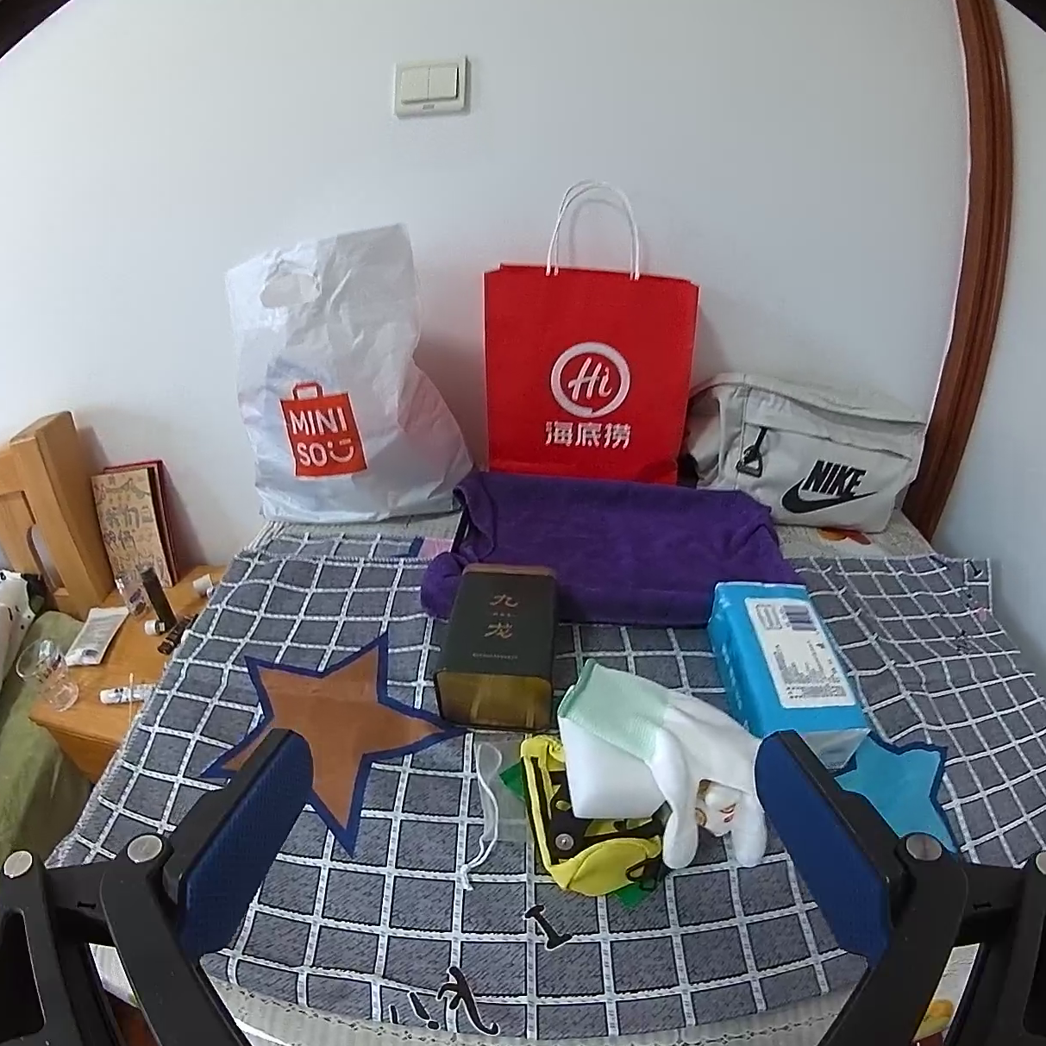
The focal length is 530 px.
Guess the length of the dark green rectangular tin. A rough figure will do. 13 cm, roughly.
What's nearer the camera in this picture, the dark green rectangular tin or the purple folded towel? the dark green rectangular tin
I need to know which of the white Miniso plastic bag at <338, 390> and the blue tissue pack is farther from the camera. I'd go with the white Miniso plastic bag.
Please compare the yellow fabric pouch and the pale green cuff and say which is nearer to the camera. The yellow fabric pouch is in front.
Tell me how wide the dark green rectangular tin is. A rough figure will do. Approximately 8 cm.
For the brown paper star and the grey Nike waist bag at <804, 450>, whose distance to the camera is larger? Probably the grey Nike waist bag.
